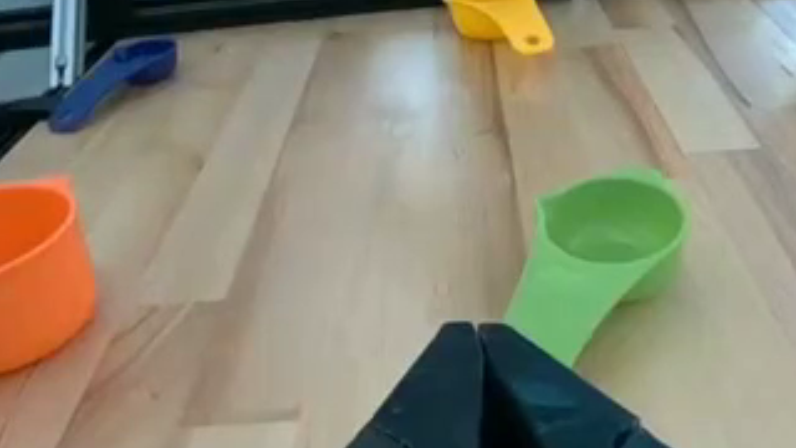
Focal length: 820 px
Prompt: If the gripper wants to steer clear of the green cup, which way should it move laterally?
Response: left

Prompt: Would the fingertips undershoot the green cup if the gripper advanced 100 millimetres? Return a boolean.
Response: true

